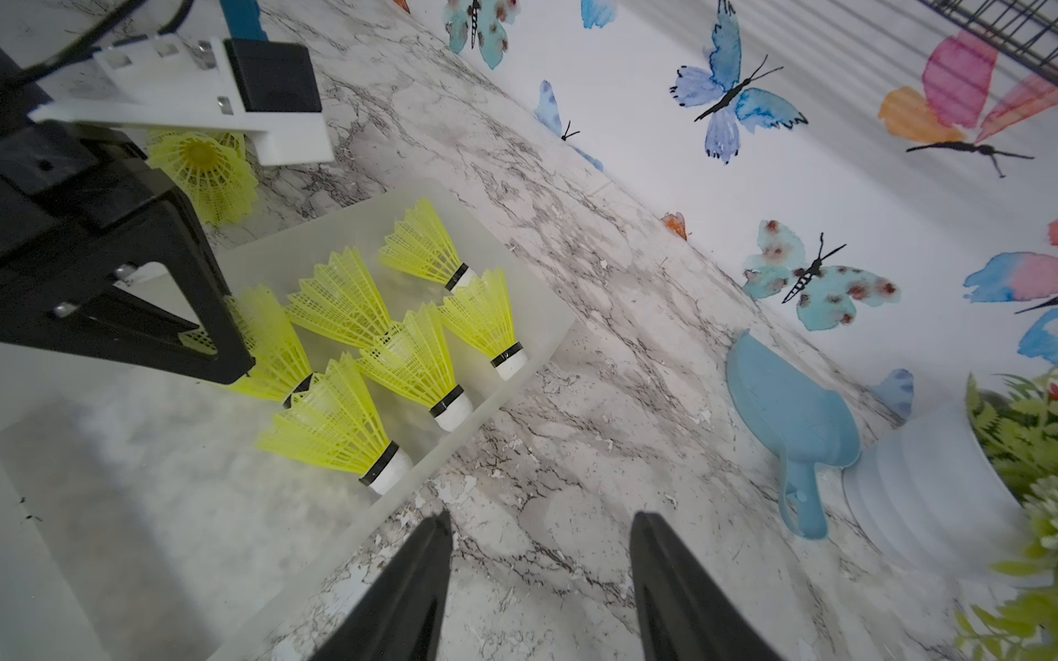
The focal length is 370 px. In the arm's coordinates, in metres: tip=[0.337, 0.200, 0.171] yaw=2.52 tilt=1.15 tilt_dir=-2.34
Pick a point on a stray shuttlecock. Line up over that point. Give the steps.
Stray shuttlecock: pixel (200, 166)
Spot straight below the gripper: (447, 592)
Error right in the picture ≈ -0.221 m
Error up in the picture ≈ 0.233 m
Picture right, in the arm's axes = (cos(yaw), sin(yaw)) = (cos(2.52), sin(2.52)) = (-0.813, 0.582)
Picture up, in the arm's axes = (-sin(yaw), cos(yaw)) = (-0.582, -0.813)
Move = error right × picture right + error up × picture up = -0.221 × (-0.813, 0.582) + 0.233 × (-0.582, -0.813) = (0.044, -0.318) m
Target = tip + move = (0.337, 0.200) + (0.044, -0.318) = (0.381, -0.118) m
Length of the move = √(0.044² + (-0.318)²) = 0.321 m
Lined up before the move (within 0.02 m)? 0.321 ≥ 0.02, so no
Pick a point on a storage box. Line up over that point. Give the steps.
Storage box: pixel (451, 444)
Spot straight below the gripper: (447, 592)
Error right in the picture ≈ -0.010 m
Error up in the picture ≈ 0.073 m
Picture right, in the arm's axes = (cos(yaw), sin(yaw)) = (cos(2.52), sin(2.52)) = (-0.813, 0.582)
Picture up, in the arm's axes = (-sin(yaw), cos(yaw)) = (-0.582, -0.813)
Move = error right × picture right + error up × picture up = -0.010 × (-0.813, 0.582) + 0.073 × (-0.582, -0.813) = (-0.034, -0.065) m
Target = tip + move = (0.337, 0.200) + (-0.034, -0.065) = (0.303, 0.135) m
Length of the move = √((-0.034)² + (-0.065)²) = 0.073 m
Lined up before the move (within 0.02 m)? 0.073 ≥ 0.02, so no
